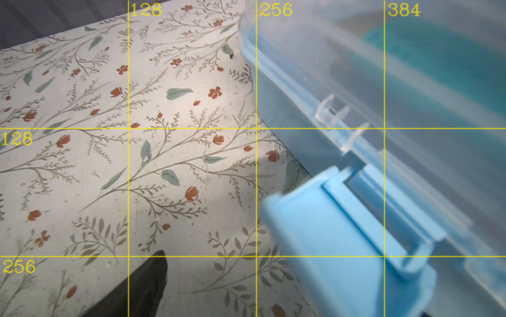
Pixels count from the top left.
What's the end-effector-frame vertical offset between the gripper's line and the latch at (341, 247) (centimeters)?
Around 2.6 centimetres up, I think.
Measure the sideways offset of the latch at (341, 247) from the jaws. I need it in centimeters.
Approximately 3.6 centimetres to the right.
